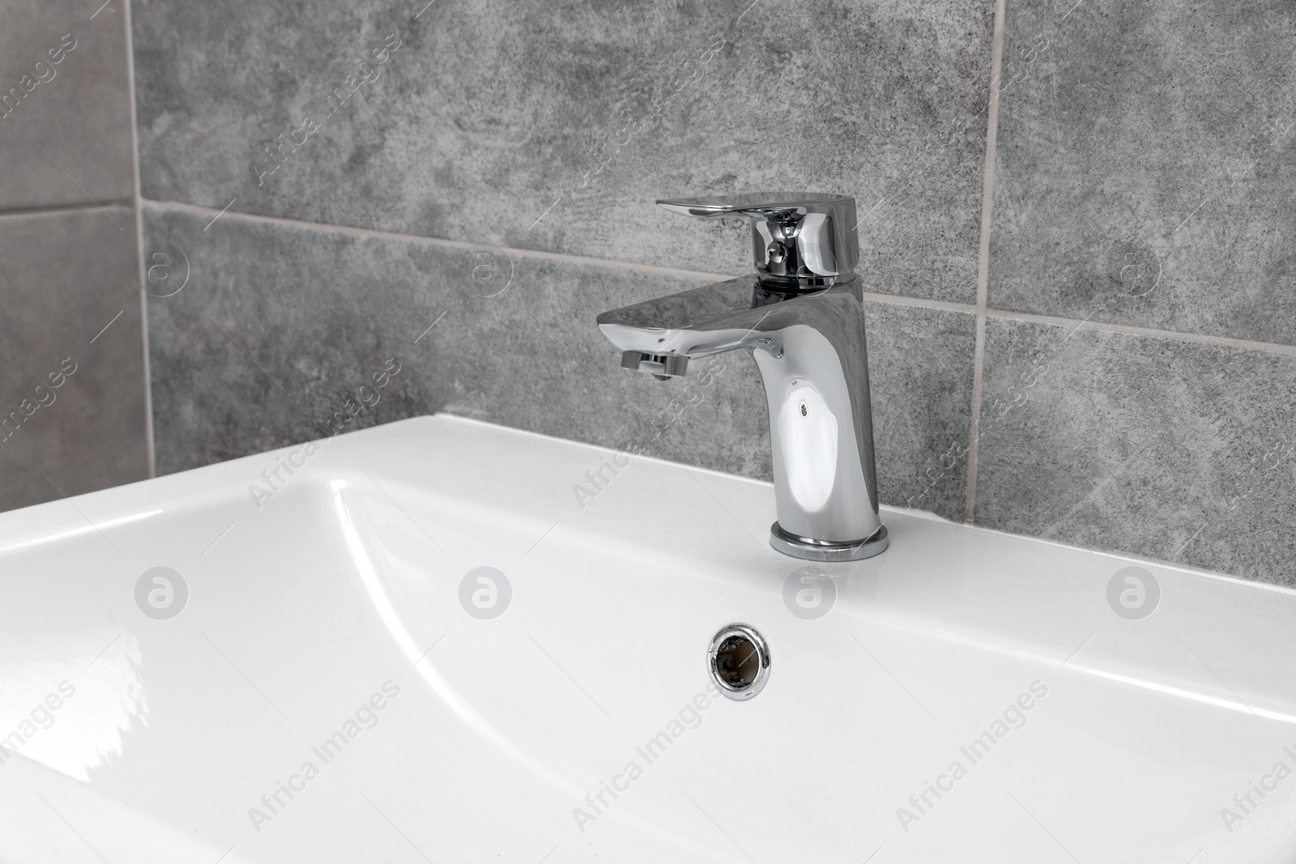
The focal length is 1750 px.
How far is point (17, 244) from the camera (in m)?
1.056
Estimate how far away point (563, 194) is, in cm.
89.9
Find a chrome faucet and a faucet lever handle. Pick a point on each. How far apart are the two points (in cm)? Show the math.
Chrome faucet: pixel (788, 362), depth ≈ 73.6 cm
Faucet lever handle: pixel (790, 231), depth ≈ 71.8 cm
Offset in the image plane ≈ 5.3 cm
Depth offset = 73.6 − 71.8 = 1.8 cm
Distance = √(offset in the image plane² + depth offset²) = √(5.3² + 1.8²) = 5.6 cm
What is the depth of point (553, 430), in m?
0.940
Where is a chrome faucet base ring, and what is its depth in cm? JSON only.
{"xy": [827, 546], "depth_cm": 76.3}
